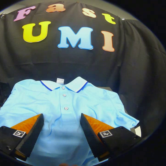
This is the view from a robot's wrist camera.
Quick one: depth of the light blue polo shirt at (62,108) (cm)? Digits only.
16.2

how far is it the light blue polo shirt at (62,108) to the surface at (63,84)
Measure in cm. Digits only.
12.8

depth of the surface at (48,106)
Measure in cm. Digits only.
15.6

